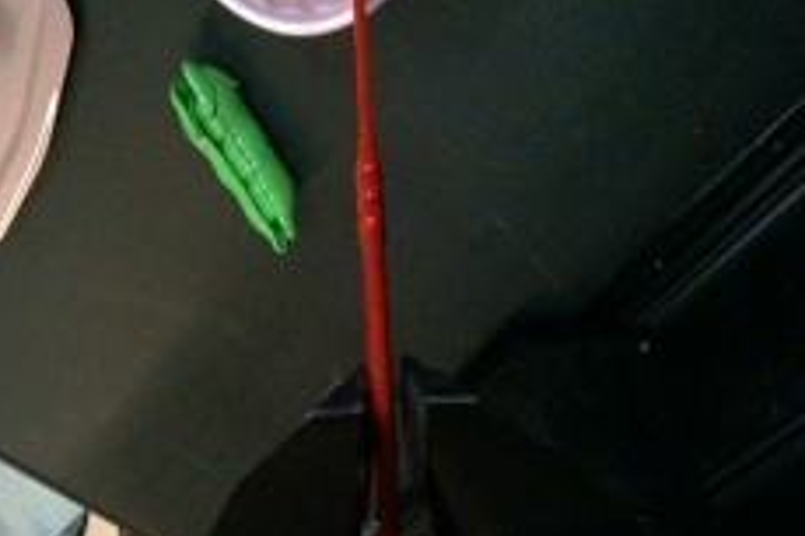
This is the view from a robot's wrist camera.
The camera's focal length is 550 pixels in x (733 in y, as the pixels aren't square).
The green pod is at a depth of 11.1 in.
The green pod measures 1.1 in across.
